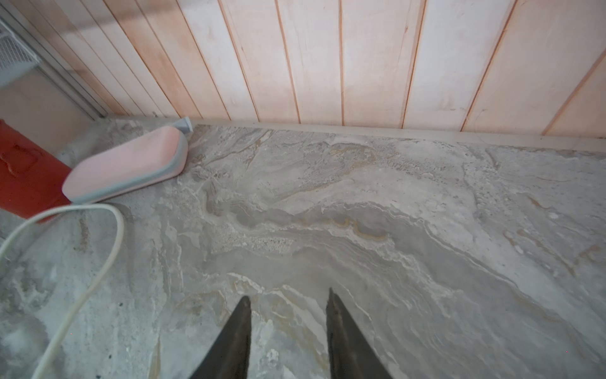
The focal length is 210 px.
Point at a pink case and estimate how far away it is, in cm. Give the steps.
Location: (148, 159)
Opposite edges: (64, 194), (186, 144)
Apparent size = √((186 − 64)² + (194 − 144)²) = 132 px
Physical size ≈ 17.9 cm
Depth = focal length × physical size / apparent size = 210 × 17.9 / 132 = 28.5 cm
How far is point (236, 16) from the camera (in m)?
0.261
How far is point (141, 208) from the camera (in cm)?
29.1
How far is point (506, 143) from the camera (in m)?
0.215
